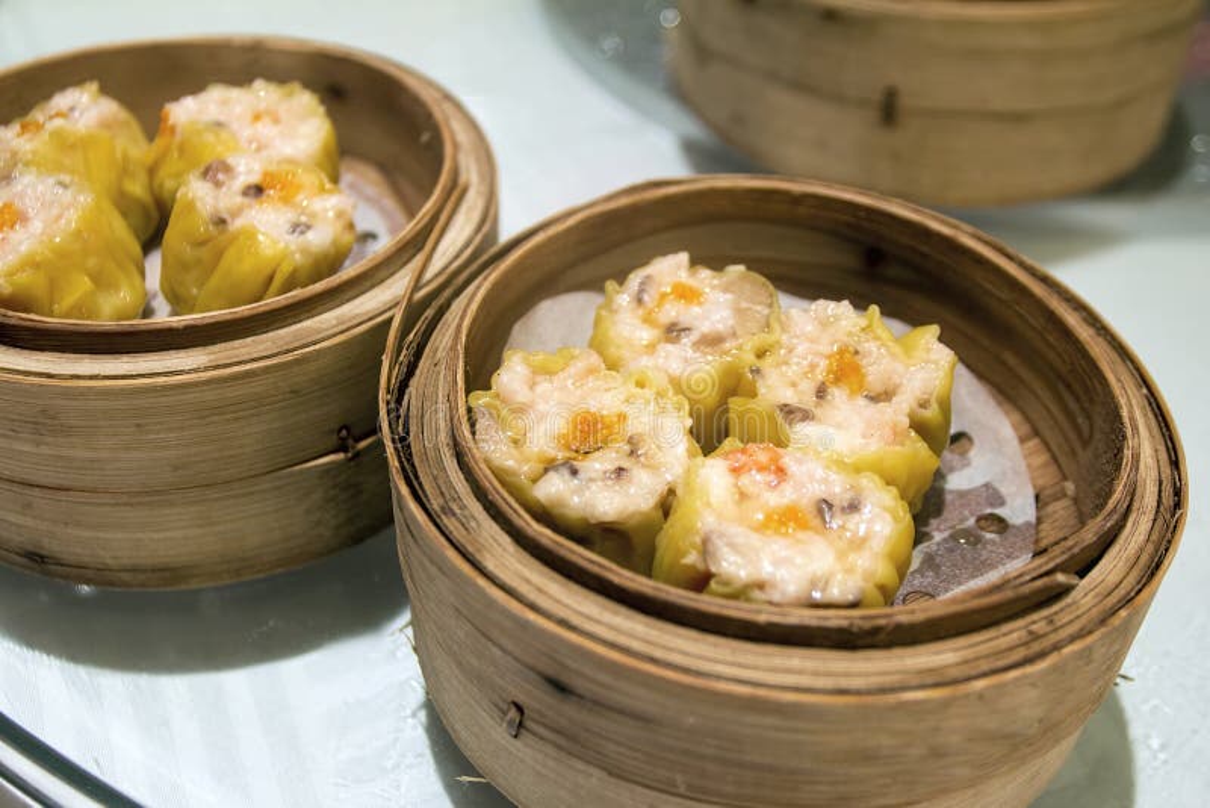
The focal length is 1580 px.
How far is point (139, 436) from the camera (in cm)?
30.3
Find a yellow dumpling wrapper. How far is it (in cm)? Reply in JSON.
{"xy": [785, 530], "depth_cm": 27.1}
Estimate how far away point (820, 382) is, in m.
0.311
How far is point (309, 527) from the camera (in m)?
0.330
